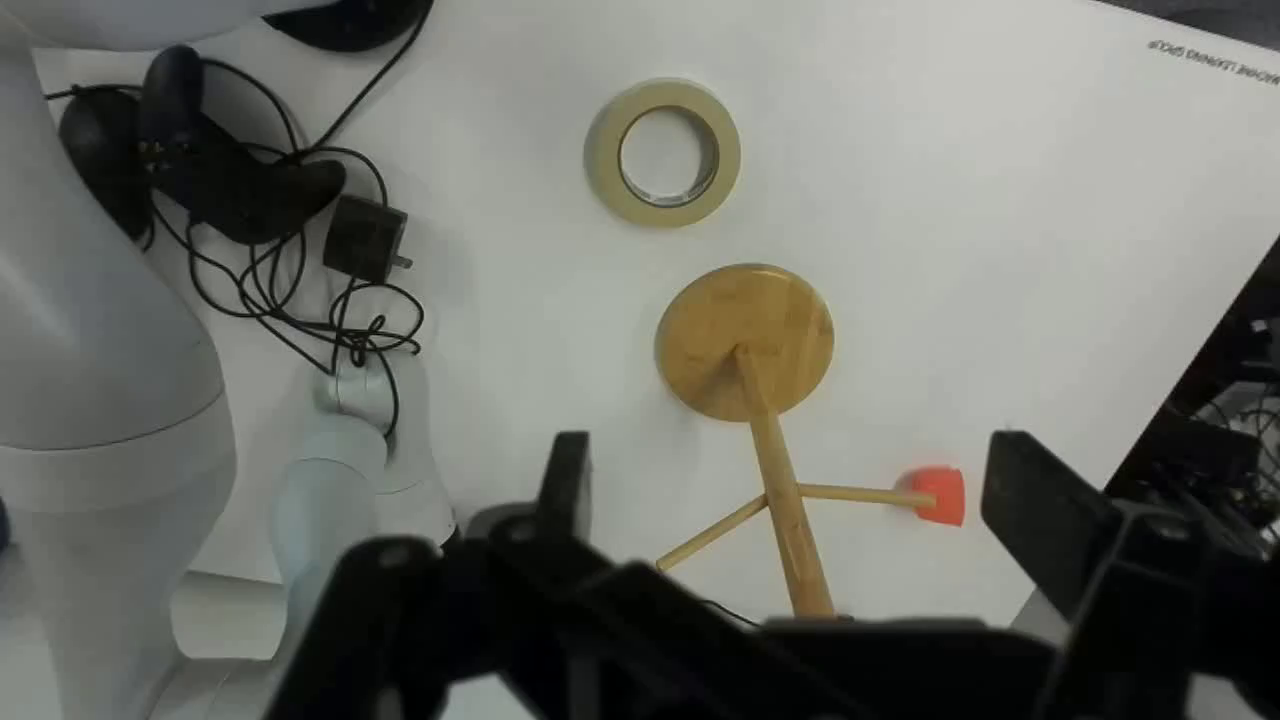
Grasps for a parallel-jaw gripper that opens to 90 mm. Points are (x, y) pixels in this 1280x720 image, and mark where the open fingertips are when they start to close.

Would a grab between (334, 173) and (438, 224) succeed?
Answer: No

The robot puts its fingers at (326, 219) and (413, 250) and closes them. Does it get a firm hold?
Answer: Yes

